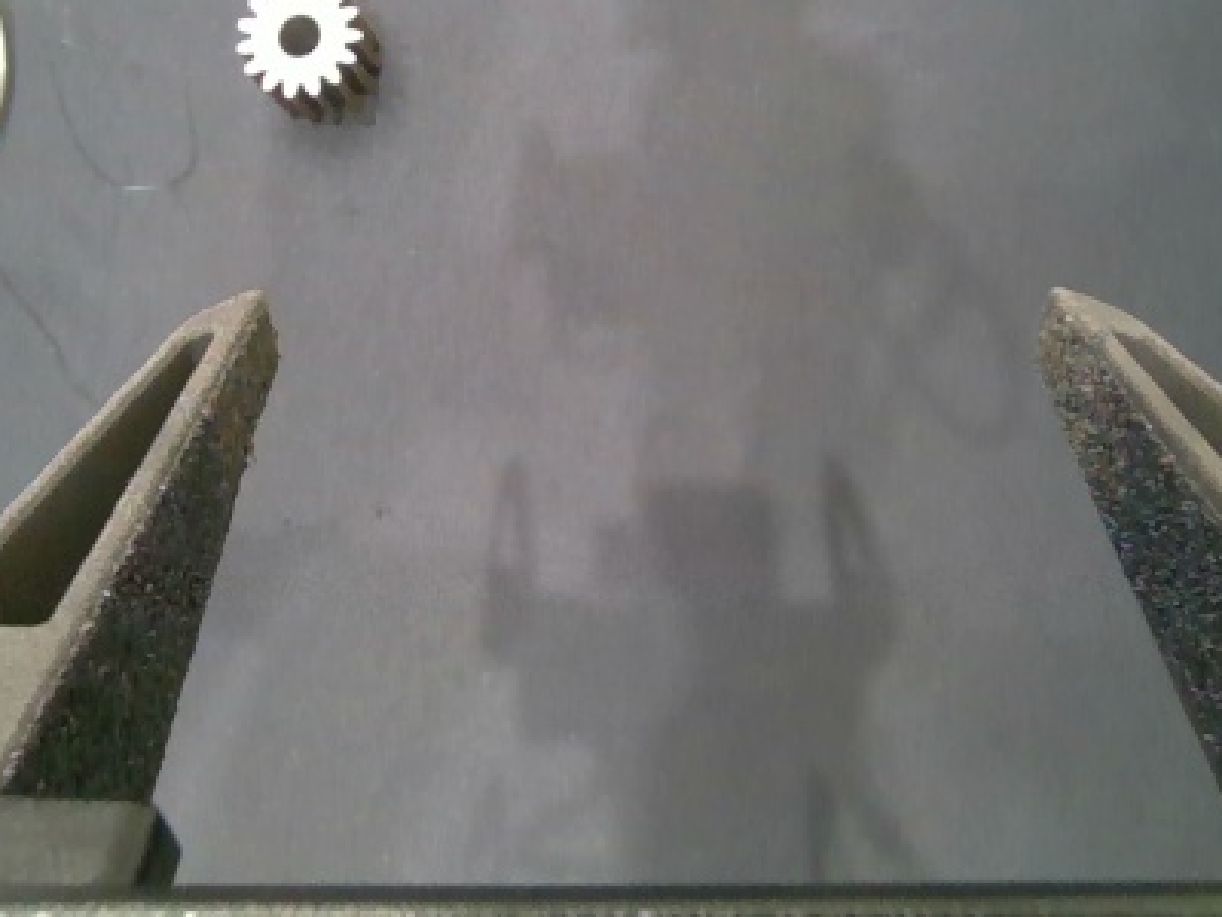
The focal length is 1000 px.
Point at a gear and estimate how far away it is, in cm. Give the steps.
Position in the image: (310, 47)
Opposite edges: (271, 93), (356, 9)
Apparent size = √((356 - 271)² + (93 - 9)²) = 120 px
True size ≈ 3.9 cm
Distance from the camera = focal length · true size / apparent size = 1000 · 3.9 / 120 = 32.5 cm
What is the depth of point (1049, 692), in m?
0.311
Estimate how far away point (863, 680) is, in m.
0.316
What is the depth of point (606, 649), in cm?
32.5
